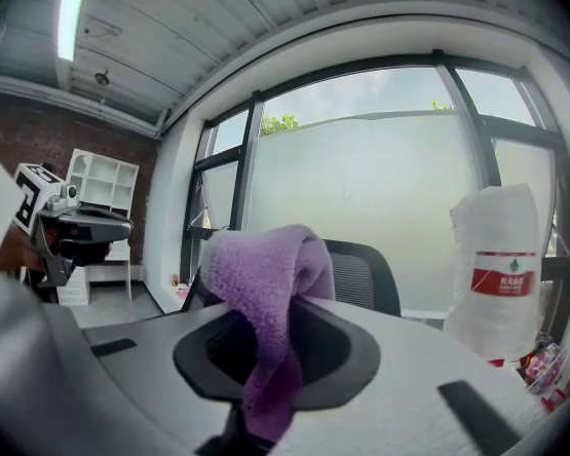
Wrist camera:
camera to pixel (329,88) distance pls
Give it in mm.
Its depth is about 1003 mm.
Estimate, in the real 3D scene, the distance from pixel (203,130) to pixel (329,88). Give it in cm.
Around 168.9 cm, point to point.
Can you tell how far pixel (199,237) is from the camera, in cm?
The camera is 158.6 cm from pixel (199,237).
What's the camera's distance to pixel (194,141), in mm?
Looks like 1701 mm.
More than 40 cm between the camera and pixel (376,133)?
Yes.
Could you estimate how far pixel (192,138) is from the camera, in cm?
About 166.9 cm.
